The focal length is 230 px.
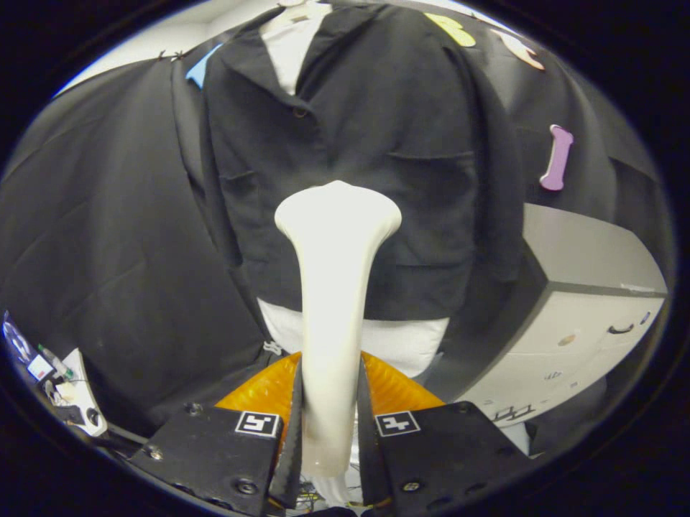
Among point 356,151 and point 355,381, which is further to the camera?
point 356,151

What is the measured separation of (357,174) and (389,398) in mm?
181

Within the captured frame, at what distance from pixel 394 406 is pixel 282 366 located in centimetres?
6.7

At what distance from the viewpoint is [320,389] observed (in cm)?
9.8

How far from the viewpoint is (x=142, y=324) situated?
427 mm

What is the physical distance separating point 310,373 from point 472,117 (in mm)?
242

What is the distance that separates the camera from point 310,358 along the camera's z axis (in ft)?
0.356

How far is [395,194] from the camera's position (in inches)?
7.16

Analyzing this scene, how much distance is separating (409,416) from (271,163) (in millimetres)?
242

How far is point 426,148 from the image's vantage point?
0.519 feet

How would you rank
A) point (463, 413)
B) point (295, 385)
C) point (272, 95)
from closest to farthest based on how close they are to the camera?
point (463, 413), point (295, 385), point (272, 95)

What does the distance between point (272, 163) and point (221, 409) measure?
226 mm

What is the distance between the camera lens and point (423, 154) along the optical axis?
16.1 centimetres

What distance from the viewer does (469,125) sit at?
0.139 meters

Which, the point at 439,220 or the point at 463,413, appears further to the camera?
the point at 439,220

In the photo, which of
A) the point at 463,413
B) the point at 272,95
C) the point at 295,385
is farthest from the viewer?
the point at 272,95

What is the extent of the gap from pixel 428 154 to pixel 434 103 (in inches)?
2.29

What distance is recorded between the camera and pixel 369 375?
106 mm

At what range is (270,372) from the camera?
4.15 inches

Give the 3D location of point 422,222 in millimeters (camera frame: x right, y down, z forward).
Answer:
(67, -35, 188)

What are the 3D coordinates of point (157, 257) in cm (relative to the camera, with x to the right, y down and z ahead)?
(-51.0, -0.6, 47.9)

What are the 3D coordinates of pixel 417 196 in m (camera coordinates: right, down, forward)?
(0.060, -0.059, 0.179)

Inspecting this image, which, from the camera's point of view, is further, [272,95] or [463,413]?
[272,95]
